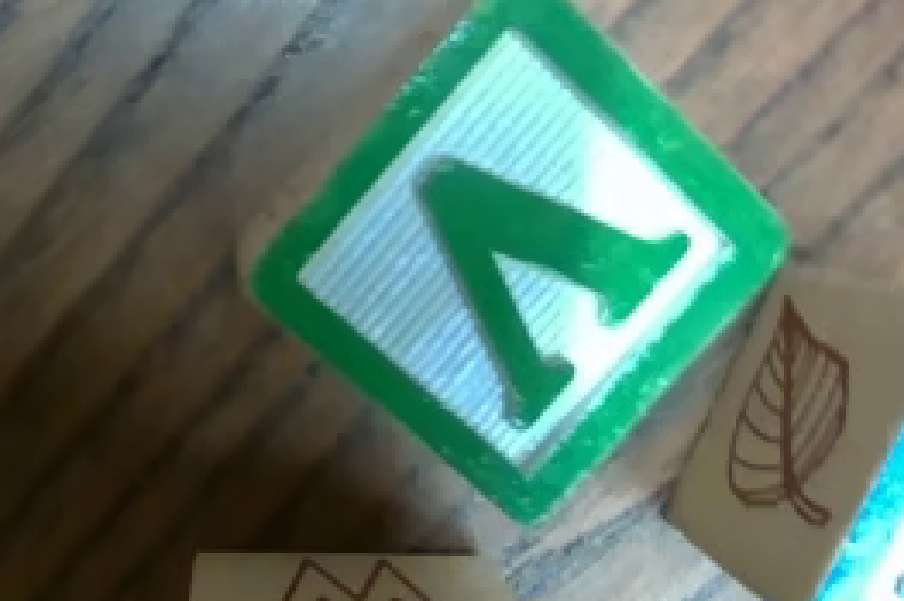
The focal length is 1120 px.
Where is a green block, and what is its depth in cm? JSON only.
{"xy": [524, 255], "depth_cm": 7.9}
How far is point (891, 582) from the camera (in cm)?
8.9
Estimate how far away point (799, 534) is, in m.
0.094
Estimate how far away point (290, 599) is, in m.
0.102
